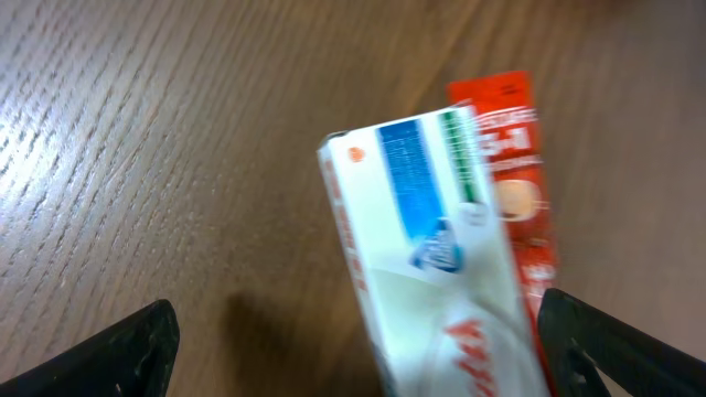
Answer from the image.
- the spot at pixel (663, 22) depth from viewpoint (mm): 181
- the spot at pixel (96, 260) range from camera (mm): 109
- camera-nearest of the spot at pixel (130, 89) and the spot at pixel (498, 138): spot at pixel (130, 89)
- the spot at pixel (131, 311) distance to camera (mm): 111
